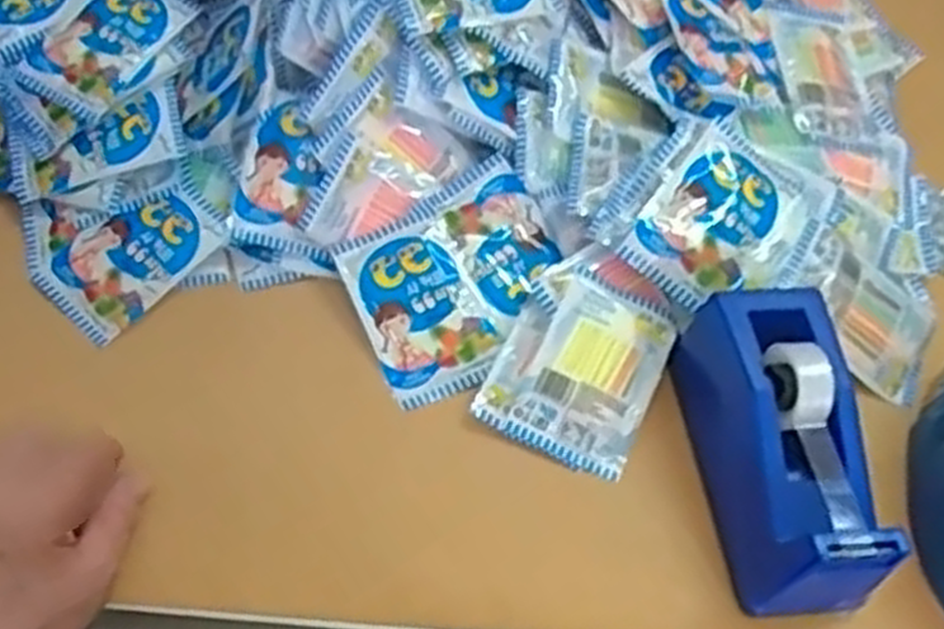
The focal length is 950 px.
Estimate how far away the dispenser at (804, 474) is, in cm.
46.8
